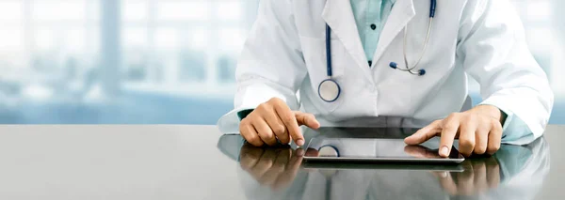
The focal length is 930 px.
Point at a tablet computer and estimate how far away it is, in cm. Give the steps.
Position in the image: (374, 146)
Opposite edges: (308, 143), (462, 156)
Span in the image = sqrt((462 - 308)^2 + (156 - 143)^2) = 155 px
Physical span: about 24.0 cm
Depth = focal length * physical span / span in the image = 930 * 24.0 / 155 = 144.0 cm
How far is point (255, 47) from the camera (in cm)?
202.3
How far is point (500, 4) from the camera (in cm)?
192.4
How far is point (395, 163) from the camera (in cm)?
134.5
